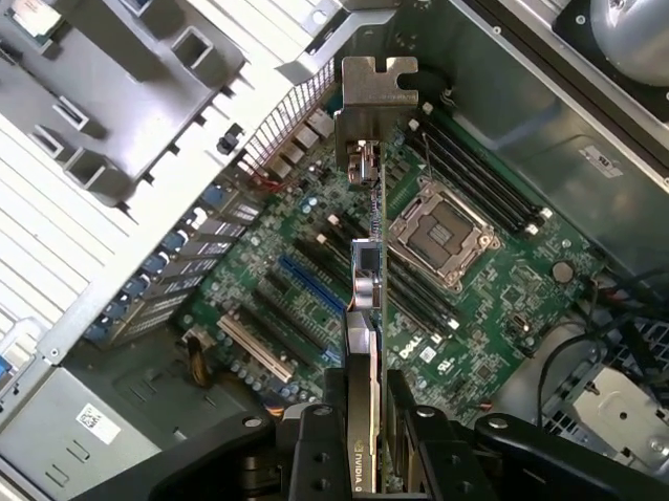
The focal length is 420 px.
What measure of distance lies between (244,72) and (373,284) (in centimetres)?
33.1

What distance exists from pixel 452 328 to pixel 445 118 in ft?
0.65

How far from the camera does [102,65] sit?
1.339ft

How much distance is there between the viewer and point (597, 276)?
0.40 m

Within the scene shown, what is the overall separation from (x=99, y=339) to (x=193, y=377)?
0.09 metres

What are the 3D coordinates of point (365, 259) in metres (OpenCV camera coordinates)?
(0.013, 0.004, 0.169)

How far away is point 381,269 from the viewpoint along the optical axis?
159 mm

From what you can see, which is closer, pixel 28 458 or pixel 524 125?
pixel 28 458

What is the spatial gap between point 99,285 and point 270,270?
16.8cm

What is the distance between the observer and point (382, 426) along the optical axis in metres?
0.15

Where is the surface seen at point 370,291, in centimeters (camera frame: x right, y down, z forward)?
(1.5, 1.7, 16.8)

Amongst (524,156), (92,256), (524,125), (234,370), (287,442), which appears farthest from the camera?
(92,256)

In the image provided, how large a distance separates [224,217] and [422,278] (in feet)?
0.63

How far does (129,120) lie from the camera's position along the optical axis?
410 millimetres

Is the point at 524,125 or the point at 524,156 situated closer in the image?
the point at 524,125

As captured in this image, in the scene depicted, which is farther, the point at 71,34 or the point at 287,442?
the point at 71,34

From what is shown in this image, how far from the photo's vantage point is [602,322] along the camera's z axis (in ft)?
1.32

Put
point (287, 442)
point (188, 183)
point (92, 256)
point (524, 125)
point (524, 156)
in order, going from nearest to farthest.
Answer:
point (287, 442) < point (188, 183) < point (524, 125) < point (524, 156) < point (92, 256)

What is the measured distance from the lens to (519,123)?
325 mm

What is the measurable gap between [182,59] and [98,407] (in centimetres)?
30.5

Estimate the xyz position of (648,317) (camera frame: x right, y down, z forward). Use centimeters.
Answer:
(29.9, 6.3, 38.9)

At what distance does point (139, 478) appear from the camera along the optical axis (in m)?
0.08

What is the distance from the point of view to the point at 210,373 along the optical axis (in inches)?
14.32
